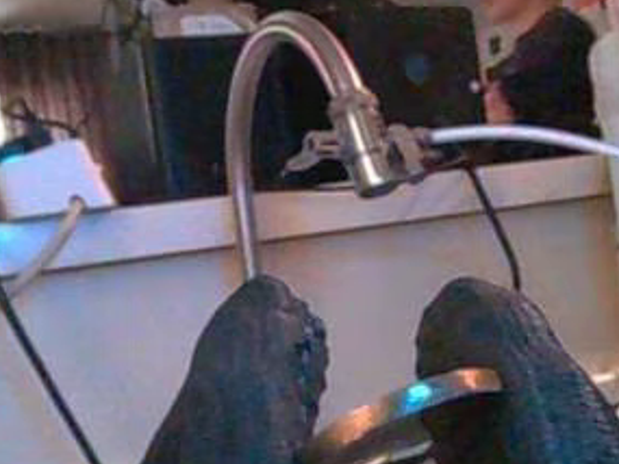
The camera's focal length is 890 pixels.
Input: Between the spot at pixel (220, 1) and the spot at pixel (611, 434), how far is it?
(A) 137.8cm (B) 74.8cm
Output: B
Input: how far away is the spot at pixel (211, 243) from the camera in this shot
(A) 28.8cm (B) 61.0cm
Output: B
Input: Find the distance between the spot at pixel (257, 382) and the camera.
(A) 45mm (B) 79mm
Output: B
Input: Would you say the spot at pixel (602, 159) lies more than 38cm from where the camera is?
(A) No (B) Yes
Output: B
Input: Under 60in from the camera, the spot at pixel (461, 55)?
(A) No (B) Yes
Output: B
